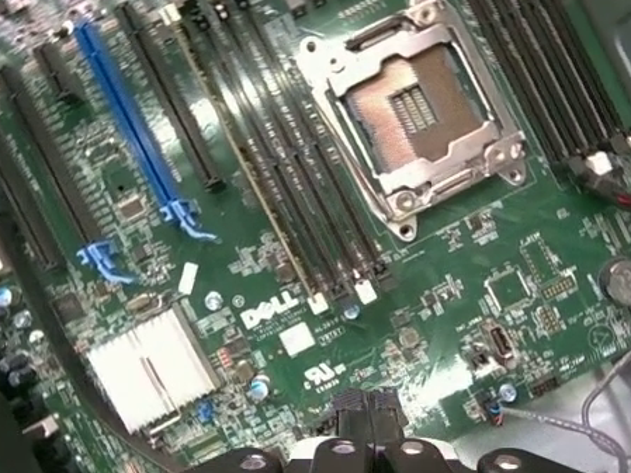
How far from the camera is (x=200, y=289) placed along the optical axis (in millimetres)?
257

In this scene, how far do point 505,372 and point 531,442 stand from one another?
0.041 metres

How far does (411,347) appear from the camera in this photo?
0.826 feet

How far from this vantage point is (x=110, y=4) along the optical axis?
258mm

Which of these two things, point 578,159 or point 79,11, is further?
point 79,11

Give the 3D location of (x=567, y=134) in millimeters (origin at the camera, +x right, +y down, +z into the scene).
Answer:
(114, -46, 244)

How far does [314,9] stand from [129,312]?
0.163 m

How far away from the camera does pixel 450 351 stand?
0.826 feet

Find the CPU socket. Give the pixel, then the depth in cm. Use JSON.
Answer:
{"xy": [408, 108], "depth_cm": 25.1}

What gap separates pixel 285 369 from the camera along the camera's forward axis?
25.5 centimetres

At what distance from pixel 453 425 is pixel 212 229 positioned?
0.143 meters

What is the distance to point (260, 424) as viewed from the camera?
0.255m

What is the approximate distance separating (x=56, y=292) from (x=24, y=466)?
2.96 inches

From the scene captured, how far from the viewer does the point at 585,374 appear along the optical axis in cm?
25.4

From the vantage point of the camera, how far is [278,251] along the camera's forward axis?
255 millimetres

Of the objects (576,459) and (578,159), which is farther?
(576,459)

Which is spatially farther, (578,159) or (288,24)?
(288,24)

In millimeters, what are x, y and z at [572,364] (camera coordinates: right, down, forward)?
(119, 59, 250)

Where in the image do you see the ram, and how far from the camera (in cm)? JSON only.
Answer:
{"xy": [259, 185], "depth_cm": 25.2}
